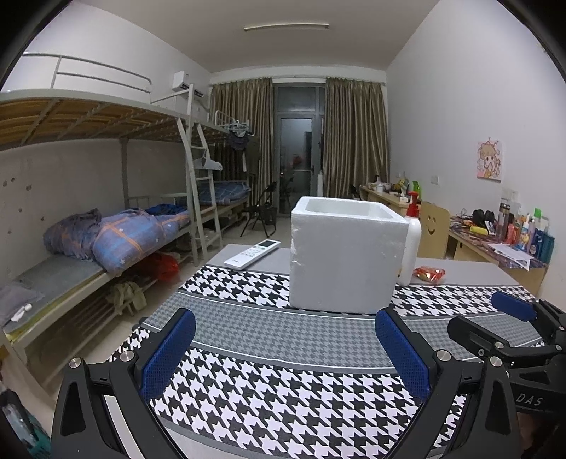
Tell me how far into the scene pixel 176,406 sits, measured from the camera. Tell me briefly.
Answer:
Maybe 0.165 m.
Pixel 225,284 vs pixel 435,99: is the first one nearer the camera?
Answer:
yes
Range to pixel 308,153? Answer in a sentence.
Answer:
It's roughly 3.731 m from the lens.
